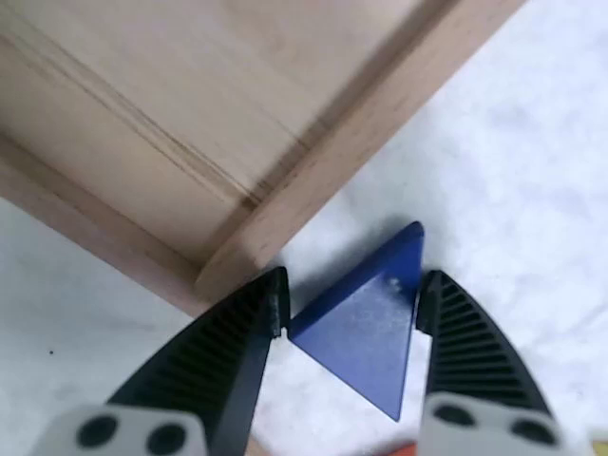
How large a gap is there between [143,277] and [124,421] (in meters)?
0.041

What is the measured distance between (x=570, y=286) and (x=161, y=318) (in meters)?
0.110

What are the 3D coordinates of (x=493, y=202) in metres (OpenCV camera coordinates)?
(0.041, -0.006, 0.099)

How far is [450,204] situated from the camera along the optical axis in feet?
0.329

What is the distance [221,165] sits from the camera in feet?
0.317

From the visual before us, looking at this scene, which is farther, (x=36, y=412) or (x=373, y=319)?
(x=36, y=412)

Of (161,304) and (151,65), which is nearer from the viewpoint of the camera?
(151,65)

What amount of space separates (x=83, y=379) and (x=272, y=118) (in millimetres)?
105

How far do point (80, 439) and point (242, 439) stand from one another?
3.4 centimetres

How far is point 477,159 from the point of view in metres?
0.094

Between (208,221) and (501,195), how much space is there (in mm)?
69

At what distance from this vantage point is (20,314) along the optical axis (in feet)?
0.401

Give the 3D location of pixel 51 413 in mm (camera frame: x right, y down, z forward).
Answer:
(-88, 62, 143)

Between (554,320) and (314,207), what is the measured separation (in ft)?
0.239

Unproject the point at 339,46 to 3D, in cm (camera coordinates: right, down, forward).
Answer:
(0.5, -3.4, 8.1)

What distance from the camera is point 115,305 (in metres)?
0.121

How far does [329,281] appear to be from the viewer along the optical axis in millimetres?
114

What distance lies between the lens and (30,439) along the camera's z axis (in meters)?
0.150

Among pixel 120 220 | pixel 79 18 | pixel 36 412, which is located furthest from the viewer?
pixel 36 412

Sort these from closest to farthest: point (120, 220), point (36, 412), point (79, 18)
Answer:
point (79, 18), point (120, 220), point (36, 412)

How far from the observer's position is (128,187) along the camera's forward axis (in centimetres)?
10.0

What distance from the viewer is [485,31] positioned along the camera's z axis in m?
0.080
